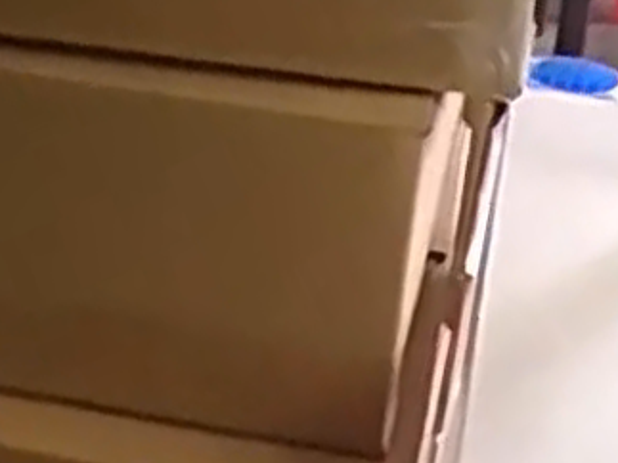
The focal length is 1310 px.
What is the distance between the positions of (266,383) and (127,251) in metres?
0.113

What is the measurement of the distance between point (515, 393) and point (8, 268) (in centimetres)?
30.8

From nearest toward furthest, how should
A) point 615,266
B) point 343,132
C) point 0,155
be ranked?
point 343,132
point 0,155
point 615,266

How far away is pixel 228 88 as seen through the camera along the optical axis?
0.700 metres

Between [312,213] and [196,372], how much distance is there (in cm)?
14.0

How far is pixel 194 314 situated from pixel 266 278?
0.185 ft

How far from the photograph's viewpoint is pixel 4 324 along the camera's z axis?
81.1 centimetres

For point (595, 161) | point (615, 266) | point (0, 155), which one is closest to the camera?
point (0, 155)

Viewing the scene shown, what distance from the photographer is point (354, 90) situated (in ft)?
2.288

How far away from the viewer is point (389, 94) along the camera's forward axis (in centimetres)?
68.8

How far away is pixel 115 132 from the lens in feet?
2.318

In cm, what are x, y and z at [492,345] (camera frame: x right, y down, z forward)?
(10.1, 6.2, 73.1)

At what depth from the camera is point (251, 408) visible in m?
0.785

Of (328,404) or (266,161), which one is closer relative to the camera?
(266,161)

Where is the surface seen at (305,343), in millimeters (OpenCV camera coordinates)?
(-2, 64, 756)

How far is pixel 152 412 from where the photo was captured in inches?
31.75

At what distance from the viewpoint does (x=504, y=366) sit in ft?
2.361

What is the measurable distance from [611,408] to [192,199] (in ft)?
0.809

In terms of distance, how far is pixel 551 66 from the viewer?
210.8 cm

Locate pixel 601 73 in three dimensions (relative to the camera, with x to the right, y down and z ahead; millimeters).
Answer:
(457, -247, 2061)

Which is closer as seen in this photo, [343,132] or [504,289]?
[343,132]

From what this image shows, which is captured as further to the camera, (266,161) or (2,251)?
(2,251)

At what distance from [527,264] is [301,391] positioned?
0.530 feet
